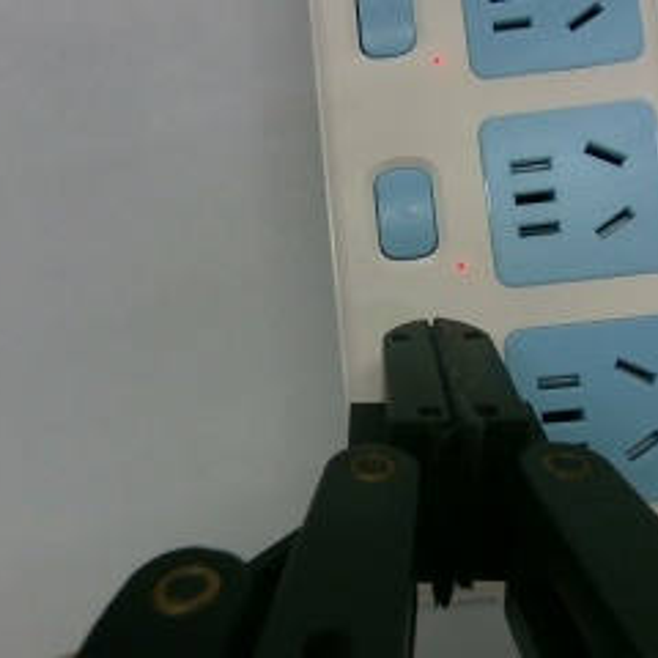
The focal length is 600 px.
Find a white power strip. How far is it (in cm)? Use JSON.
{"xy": [511, 212], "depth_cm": 11.5}
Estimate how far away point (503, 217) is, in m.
0.115
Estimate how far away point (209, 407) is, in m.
0.147
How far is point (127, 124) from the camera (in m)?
0.155
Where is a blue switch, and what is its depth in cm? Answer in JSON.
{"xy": [407, 206], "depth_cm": 11.7}
